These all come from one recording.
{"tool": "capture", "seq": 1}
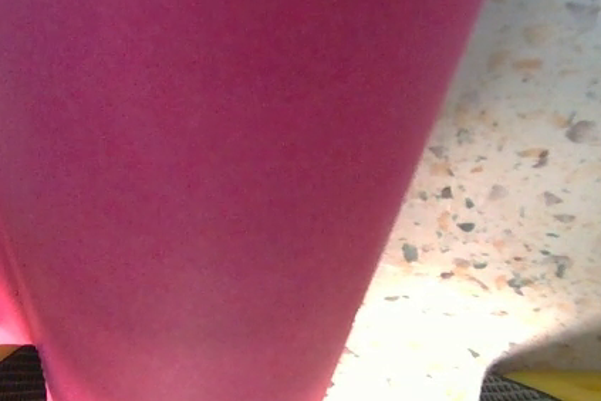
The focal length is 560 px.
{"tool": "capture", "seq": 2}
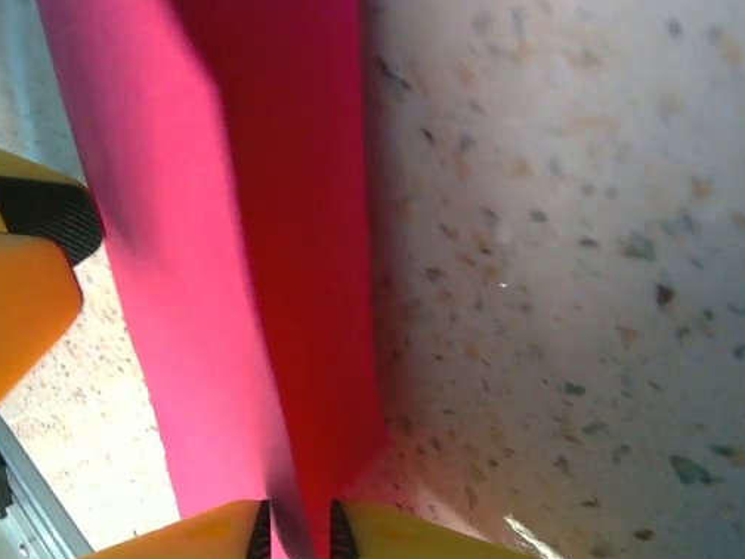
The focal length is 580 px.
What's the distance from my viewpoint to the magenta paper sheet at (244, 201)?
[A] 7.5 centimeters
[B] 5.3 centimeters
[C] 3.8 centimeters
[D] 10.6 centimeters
A

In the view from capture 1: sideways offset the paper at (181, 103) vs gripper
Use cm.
left by 1.2 centimeters

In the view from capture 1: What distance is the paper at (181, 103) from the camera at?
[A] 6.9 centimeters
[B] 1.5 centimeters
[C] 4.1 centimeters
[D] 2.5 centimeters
A

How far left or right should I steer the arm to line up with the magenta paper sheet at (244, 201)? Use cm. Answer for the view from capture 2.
left by 0.8 centimeters

